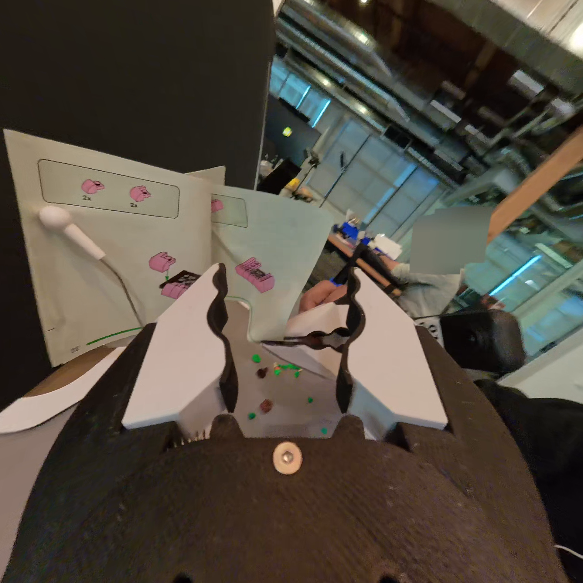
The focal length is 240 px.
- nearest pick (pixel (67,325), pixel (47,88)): pixel (47,88)
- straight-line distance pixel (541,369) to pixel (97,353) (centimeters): 361.2
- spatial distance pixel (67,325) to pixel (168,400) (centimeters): 10.4
